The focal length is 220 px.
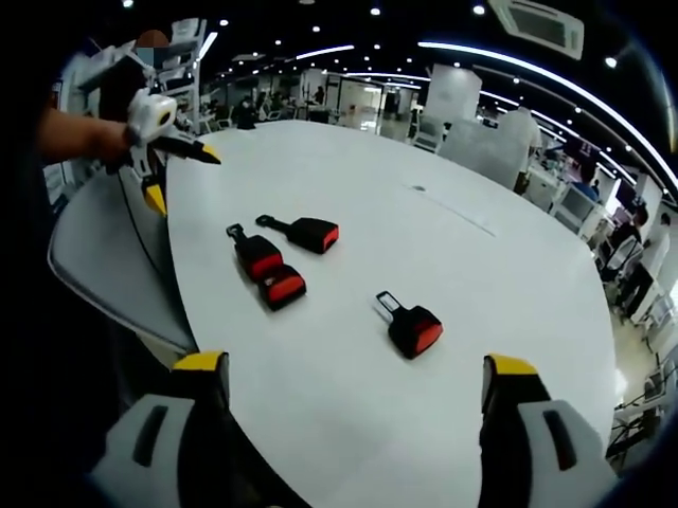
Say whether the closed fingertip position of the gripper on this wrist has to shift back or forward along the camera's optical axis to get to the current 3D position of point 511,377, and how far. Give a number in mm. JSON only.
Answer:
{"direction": "back", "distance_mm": 68}

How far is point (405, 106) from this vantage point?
16.388ft

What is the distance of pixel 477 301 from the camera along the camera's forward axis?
11.51 inches

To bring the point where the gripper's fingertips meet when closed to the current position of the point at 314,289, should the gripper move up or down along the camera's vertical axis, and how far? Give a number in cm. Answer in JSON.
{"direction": "up", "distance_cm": 2.3}

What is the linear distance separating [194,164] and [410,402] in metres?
0.941

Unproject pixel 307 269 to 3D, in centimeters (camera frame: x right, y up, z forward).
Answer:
(-5.3, -1.4, 30.9)

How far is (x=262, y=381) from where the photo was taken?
185 millimetres

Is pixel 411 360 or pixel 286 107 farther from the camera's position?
pixel 286 107

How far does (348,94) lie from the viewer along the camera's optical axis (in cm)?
501.7

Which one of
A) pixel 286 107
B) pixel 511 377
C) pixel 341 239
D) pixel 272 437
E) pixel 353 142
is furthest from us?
pixel 286 107

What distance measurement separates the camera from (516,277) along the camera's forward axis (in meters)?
0.344

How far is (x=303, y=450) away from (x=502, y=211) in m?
0.782

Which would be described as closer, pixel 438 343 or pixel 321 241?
pixel 438 343

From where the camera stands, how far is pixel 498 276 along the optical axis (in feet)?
1.119

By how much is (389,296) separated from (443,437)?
18.5cm

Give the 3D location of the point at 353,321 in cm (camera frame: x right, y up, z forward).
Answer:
(0.8, -7.2, 25.3)

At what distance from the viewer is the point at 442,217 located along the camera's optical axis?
47.6 cm

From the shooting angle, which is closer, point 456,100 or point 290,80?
point 456,100

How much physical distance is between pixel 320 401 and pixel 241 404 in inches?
3.04

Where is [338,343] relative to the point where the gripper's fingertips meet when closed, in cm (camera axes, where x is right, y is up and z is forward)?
(-1.2, -2.9, 10.4)

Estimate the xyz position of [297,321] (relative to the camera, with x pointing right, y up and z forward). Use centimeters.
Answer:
(-5.6, -7.0, 24.5)

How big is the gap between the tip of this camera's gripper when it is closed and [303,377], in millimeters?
100

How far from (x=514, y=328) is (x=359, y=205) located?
0.377 metres

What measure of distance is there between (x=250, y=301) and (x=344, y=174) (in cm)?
47.6

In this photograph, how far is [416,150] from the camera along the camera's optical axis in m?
1.043

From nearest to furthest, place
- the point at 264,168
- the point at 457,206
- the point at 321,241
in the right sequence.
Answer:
the point at 321,241
the point at 457,206
the point at 264,168

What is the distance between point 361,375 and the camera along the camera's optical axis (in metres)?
0.203
